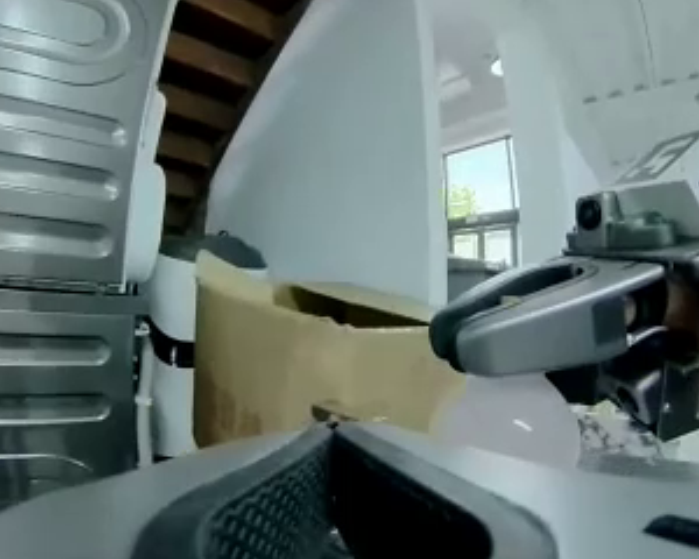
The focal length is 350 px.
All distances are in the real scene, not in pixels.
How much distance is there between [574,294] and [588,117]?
3.96m

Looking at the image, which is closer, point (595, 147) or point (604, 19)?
point (604, 19)

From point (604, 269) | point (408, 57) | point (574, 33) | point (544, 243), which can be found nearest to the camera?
point (604, 269)

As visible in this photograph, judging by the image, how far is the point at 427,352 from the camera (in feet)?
2.03

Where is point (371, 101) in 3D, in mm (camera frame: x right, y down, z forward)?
(93, -694, 1275)

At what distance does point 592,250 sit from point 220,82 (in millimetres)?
1898

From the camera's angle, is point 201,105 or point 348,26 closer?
point 348,26

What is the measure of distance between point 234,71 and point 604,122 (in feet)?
11.53

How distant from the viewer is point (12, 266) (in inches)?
15.66

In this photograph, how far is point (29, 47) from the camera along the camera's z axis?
0.38 m

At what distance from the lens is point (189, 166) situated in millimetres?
1994

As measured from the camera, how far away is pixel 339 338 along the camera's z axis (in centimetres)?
51.3

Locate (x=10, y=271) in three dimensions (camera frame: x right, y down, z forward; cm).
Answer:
(-50.5, -0.5, 39.5)

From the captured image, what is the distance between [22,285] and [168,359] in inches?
32.10

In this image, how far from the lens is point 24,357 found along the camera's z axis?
0.41m

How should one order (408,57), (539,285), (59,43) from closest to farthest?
(539,285), (59,43), (408,57)

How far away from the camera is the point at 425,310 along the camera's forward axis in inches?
32.86

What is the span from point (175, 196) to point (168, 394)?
1442mm

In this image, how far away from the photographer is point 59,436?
17.14 inches

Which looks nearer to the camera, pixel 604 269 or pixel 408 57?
pixel 604 269

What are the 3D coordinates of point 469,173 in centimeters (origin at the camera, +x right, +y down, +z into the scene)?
(183.0, -158.7, 508.0)

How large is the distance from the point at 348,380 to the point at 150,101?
642mm

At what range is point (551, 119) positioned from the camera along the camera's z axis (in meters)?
1.56
